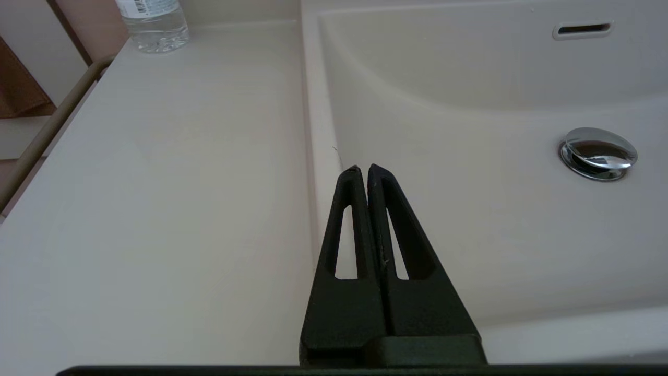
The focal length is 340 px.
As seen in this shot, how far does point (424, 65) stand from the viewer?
0.38 metres

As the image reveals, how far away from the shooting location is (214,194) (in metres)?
0.26

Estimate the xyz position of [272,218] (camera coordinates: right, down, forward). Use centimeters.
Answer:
(-4.4, 1.7, 24.2)

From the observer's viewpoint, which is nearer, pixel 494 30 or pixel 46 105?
pixel 494 30

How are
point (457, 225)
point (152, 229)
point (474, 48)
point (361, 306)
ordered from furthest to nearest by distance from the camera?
point (474, 48) → point (457, 225) → point (152, 229) → point (361, 306)

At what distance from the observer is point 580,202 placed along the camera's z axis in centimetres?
33.4

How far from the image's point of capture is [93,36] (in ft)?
1.52

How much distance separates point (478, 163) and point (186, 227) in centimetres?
29.4

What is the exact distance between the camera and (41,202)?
0.848 feet

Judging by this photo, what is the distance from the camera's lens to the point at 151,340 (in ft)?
0.62

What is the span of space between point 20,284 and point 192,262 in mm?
109

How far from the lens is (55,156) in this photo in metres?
0.29

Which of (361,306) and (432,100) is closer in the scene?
(361,306)

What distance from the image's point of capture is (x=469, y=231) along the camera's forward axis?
308 mm

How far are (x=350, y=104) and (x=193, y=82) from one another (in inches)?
6.65

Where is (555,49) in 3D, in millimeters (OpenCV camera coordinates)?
(247, -161, 374)

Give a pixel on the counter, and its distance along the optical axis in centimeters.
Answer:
[156,183], 26.7 centimeters

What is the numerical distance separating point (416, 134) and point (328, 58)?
0.410ft
